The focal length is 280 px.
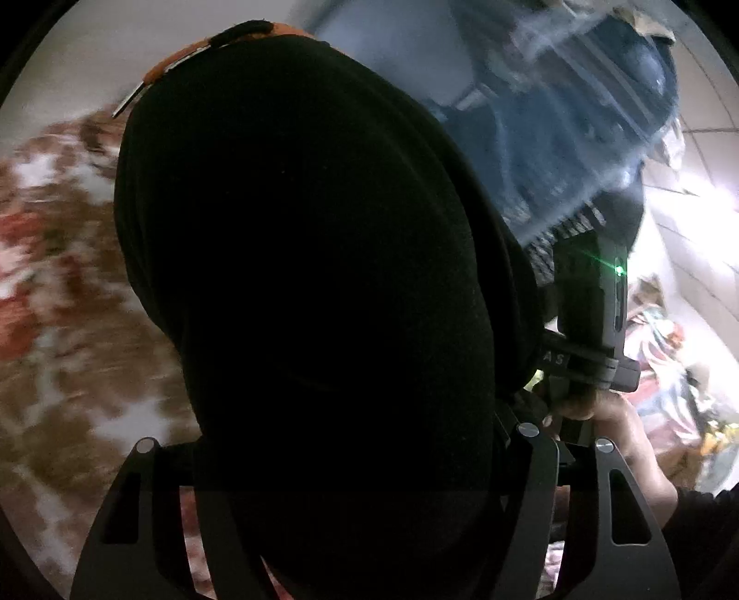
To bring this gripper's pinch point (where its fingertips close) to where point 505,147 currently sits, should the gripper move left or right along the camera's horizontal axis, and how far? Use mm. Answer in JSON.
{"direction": "right", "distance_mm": 298}

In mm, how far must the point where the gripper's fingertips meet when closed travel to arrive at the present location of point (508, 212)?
627

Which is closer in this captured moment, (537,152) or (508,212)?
(537,152)

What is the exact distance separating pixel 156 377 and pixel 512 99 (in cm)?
86.3

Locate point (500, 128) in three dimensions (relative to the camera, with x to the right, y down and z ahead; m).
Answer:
(0.286, -0.397, 0.508)

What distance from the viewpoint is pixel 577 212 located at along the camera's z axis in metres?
0.546

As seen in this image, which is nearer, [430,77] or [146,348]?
[146,348]

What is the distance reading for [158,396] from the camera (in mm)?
310

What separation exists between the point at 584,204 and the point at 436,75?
3.514 ft

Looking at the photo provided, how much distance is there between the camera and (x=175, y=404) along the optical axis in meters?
0.322

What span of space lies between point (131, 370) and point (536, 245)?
2.900ft

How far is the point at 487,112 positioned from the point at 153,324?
789 mm

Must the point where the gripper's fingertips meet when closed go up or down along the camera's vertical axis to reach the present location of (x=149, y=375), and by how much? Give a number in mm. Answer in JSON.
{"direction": "down", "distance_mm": 69}

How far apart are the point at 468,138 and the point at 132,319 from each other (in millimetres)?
760

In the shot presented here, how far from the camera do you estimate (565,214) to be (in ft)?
1.824

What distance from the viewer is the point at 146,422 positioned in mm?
277

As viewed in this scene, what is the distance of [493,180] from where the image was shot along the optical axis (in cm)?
57.5

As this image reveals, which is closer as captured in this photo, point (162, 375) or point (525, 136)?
point (162, 375)

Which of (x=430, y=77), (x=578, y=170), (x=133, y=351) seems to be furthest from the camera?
(x=430, y=77)

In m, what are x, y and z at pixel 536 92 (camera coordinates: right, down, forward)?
(0.356, -0.464, 0.417)

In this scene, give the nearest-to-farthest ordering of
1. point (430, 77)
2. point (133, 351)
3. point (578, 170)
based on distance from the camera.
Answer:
point (133, 351), point (578, 170), point (430, 77)

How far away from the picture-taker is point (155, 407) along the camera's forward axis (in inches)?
11.76

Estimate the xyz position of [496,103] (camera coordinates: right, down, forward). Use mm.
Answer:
(282, -460, 487)

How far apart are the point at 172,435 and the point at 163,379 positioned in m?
0.086

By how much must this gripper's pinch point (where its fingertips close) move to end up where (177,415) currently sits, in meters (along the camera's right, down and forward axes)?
(-0.281, 0.124, 0.186)

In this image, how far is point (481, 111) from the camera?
51.8cm

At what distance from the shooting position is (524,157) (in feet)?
1.701
